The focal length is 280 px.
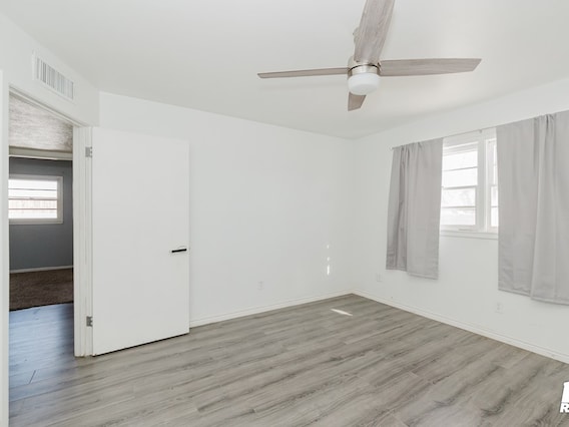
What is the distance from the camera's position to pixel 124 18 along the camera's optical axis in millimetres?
1852

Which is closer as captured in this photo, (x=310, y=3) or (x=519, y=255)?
(x=310, y=3)

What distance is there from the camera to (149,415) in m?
1.93

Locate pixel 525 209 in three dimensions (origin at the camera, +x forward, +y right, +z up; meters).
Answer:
(2.69, 2.39, 0.03)

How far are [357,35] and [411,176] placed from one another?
2663 millimetres

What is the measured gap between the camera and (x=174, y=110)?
3.32 metres

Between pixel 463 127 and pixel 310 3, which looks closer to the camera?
pixel 310 3

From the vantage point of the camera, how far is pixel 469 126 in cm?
318

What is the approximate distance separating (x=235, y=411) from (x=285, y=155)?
122 inches

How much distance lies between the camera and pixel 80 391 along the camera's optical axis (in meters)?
2.20

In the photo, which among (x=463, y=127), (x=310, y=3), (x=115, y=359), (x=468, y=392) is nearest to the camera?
(x=310, y=3)

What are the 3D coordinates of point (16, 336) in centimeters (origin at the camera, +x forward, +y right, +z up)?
(316, -287, -132)

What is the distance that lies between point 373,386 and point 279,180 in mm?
2718

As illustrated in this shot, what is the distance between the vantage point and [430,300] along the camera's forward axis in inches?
141

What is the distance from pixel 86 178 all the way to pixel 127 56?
1.21 m

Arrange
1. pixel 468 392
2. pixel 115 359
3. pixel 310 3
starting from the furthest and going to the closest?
pixel 115 359
pixel 468 392
pixel 310 3

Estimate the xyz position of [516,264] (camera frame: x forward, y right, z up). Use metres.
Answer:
(2.77, 2.36, -0.51)

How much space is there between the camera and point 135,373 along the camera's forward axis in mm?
2441

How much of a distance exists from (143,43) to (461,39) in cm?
227

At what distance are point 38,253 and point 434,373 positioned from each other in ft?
26.1

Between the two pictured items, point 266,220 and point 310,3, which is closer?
point 310,3

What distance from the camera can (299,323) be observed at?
137 inches

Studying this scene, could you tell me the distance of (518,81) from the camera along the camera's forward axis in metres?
2.54
